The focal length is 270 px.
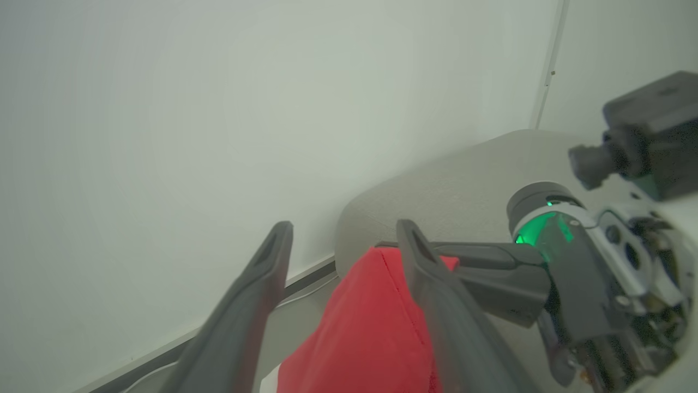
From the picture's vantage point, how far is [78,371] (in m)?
0.530

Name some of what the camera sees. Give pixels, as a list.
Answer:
- red cloth (371, 327)

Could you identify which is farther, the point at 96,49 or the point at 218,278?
the point at 218,278

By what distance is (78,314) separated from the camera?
0.498 metres

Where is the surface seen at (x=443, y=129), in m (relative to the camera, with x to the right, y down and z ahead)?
(0.352, -0.293, 1.008)

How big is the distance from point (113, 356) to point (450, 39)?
4.221 ft

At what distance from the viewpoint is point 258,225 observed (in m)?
0.702

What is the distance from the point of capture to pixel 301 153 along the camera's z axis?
70.5cm

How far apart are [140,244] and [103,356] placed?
11.07 inches

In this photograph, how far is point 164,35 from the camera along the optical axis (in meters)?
0.440

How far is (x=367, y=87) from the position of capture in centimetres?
76.1

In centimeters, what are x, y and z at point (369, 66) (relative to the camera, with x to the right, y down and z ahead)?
(5.6, -38.9, 73.7)

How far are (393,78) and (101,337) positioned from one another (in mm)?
985

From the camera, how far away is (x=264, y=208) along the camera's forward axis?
0.694m

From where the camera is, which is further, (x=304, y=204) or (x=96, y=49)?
(x=304, y=204)

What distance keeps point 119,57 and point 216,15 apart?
0.180 m

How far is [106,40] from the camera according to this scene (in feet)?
1.296

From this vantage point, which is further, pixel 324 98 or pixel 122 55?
pixel 324 98
